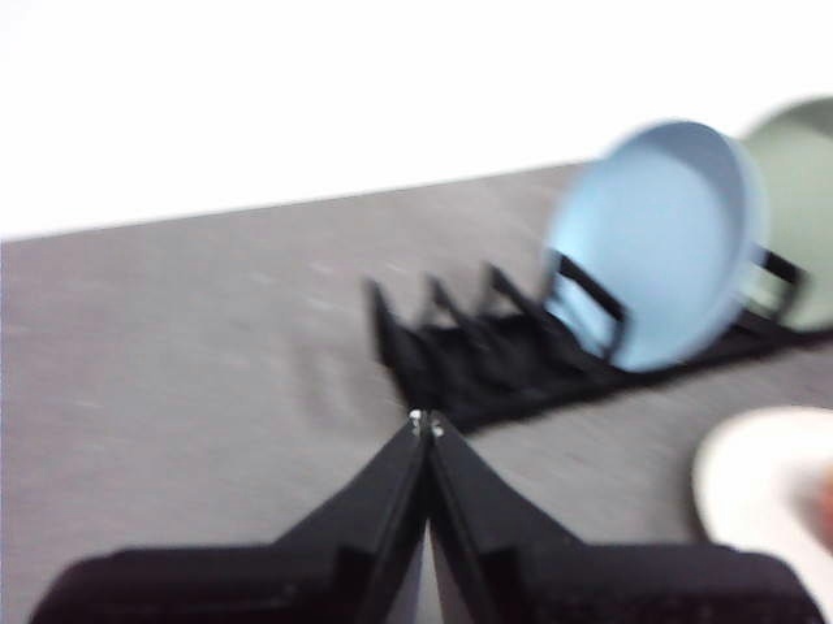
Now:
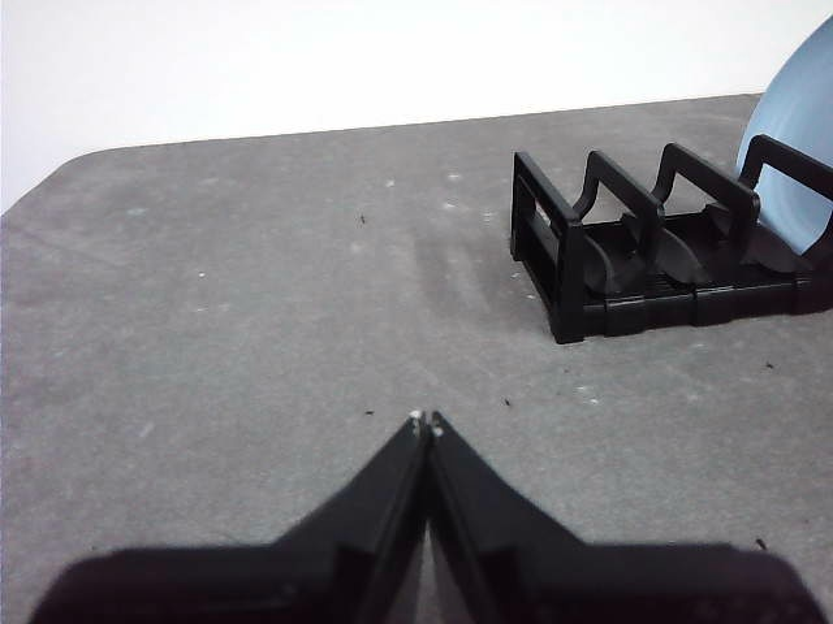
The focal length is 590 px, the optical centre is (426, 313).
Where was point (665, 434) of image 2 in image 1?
hidden
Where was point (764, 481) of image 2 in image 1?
hidden
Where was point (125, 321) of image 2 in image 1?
[14, 470]
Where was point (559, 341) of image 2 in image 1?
hidden
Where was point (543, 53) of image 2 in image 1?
[394, 137]
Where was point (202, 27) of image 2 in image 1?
[55, 127]
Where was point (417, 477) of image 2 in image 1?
on the gripper
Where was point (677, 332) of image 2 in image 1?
[506, 428]
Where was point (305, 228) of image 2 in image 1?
[182, 340]
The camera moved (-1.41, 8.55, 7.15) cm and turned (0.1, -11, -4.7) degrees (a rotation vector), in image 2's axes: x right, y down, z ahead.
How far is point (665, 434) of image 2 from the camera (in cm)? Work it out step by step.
Match in image 1: hidden, so can't triangulate
Estimated depth ~ 28.8 cm
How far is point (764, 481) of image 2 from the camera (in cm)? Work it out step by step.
Match in image 1: hidden, so can't triangulate
Estimated depth ~ 26.2 cm
